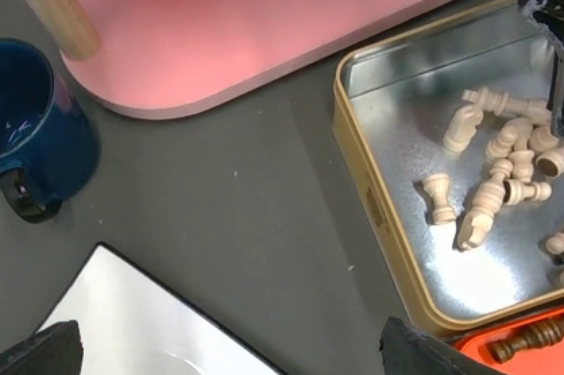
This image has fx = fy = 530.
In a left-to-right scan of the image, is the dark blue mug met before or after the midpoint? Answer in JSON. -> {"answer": "before"}
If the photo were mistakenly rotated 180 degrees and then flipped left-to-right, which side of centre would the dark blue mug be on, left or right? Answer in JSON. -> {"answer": "left"}
